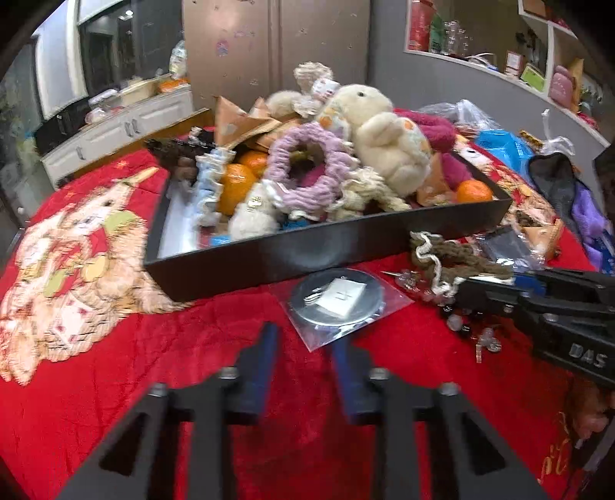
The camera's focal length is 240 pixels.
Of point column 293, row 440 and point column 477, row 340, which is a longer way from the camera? point column 477, row 340
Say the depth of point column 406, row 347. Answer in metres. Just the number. 0.12
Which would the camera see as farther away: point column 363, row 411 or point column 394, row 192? point column 394, row 192
